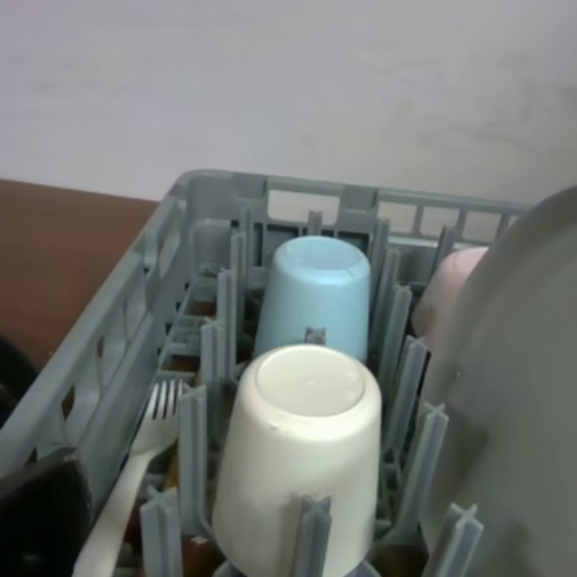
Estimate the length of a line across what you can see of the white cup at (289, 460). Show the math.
Real size ≈ 6.2 cm
Endpoints: (224, 456), (377, 467)
Size in the image = √((377 - 224)² + (467 - 456)²) = 153 px
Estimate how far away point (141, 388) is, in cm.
31.0
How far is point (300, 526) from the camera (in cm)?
18.5
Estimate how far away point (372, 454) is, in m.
0.208
